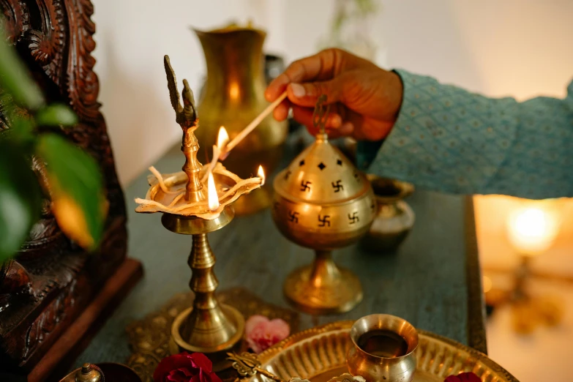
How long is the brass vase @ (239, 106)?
About 20 cm, I think.

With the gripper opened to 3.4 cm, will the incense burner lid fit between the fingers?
no

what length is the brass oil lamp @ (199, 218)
About 25 cm, I think.

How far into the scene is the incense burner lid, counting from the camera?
About 65 cm from the camera.

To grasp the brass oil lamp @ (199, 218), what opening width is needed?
Roughly 10 cm.

